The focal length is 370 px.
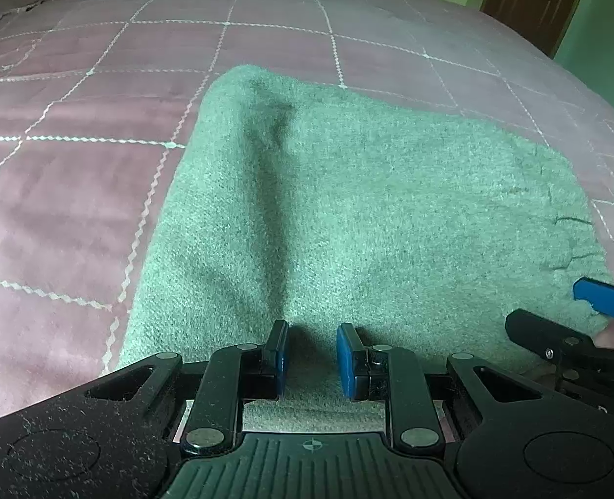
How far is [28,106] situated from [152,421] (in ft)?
1.045

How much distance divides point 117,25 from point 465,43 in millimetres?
551

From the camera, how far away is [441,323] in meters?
0.154

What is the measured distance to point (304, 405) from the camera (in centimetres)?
13.4

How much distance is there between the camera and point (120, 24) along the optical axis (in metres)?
0.357

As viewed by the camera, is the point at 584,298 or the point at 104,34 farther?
the point at 104,34

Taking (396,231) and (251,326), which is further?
(396,231)

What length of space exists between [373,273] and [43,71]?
0.384 m

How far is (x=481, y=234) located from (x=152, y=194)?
19.0 centimetres

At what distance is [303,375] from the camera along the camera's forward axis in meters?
0.140

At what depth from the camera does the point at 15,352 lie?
12.6 centimetres

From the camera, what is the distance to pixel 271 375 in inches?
4.01

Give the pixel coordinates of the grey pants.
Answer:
(362, 200)

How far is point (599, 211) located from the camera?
271 mm

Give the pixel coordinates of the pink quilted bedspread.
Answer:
(68, 200)

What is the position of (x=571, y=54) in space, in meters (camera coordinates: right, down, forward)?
(2.015, -1.481, 1.927)

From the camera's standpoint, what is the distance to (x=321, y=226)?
18.0 cm

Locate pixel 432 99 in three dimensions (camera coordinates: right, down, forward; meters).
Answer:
(0.126, -0.151, 0.330)

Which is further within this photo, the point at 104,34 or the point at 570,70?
the point at 570,70
